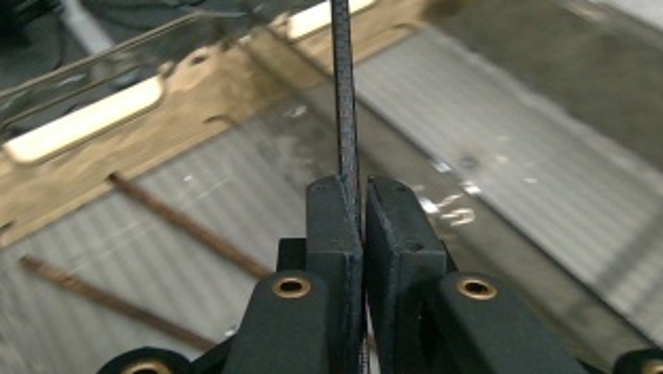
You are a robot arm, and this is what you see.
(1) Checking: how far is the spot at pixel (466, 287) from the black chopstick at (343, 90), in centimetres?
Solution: 6.2
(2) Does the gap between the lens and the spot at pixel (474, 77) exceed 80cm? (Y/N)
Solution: N
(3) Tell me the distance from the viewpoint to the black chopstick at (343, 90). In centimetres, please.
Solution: 11.6
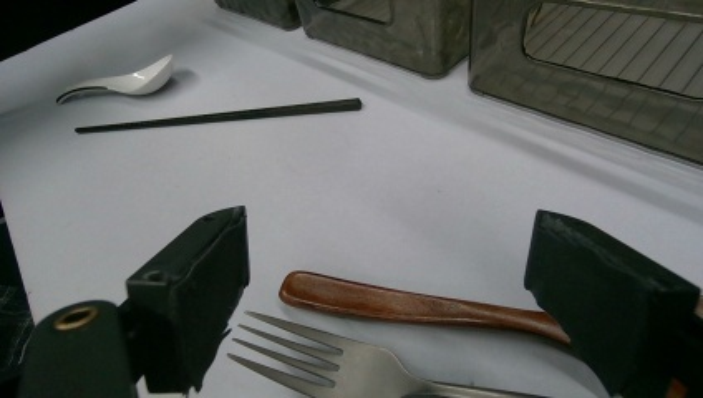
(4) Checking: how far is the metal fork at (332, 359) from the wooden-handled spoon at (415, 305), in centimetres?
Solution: 3.8
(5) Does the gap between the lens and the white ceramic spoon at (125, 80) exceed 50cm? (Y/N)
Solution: N
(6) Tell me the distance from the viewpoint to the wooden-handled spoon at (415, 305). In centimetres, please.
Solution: 14.1
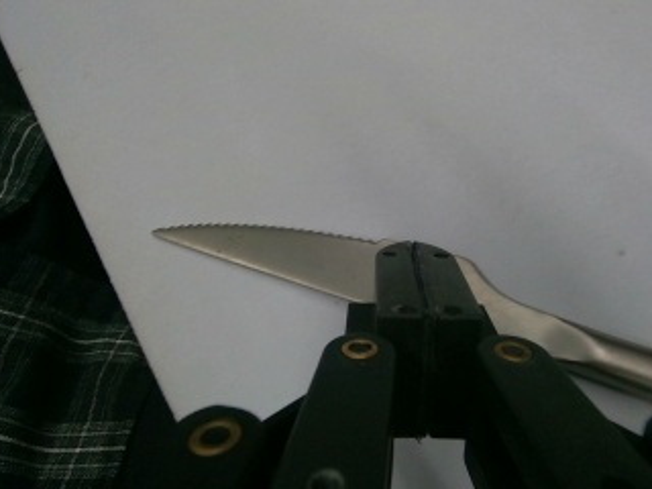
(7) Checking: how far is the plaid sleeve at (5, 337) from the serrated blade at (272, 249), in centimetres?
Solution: 15.1
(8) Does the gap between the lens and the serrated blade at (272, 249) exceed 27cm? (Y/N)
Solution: N
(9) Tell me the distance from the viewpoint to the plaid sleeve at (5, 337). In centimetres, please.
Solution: 20.7
